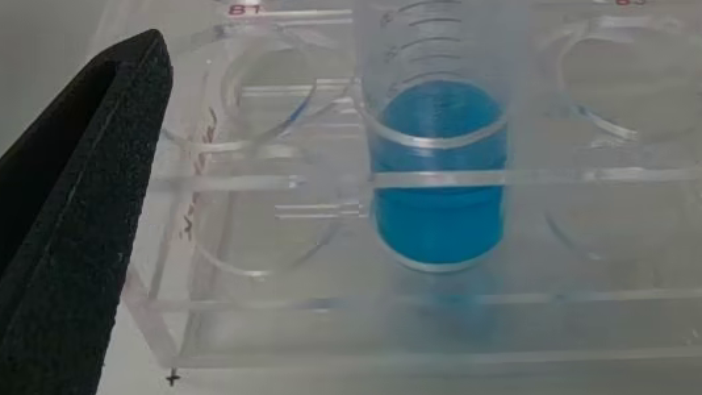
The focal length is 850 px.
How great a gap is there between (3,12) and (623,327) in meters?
0.228

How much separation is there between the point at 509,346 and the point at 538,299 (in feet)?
0.046

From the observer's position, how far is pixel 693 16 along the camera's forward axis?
252mm

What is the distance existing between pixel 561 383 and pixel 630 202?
5.2 centimetres

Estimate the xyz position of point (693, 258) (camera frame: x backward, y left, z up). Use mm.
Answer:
(-209, -86, -15)

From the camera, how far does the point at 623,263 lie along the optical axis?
0.212 meters

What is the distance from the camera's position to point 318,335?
0.212 metres

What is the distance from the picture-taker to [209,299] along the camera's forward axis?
0.220 meters

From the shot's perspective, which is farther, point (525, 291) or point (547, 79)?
point (547, 79)

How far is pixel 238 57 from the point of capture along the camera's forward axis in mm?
273

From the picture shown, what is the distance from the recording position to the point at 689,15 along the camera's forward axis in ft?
0.830

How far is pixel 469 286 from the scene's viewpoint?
0.215 metres

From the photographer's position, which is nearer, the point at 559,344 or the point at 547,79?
the point at 559,344

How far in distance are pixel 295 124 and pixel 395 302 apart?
6.7 cm

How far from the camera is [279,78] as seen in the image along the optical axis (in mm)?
269

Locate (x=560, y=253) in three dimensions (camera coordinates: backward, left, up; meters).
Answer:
(-0.215, -0.054, -0.014)

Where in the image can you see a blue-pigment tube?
(439,181)
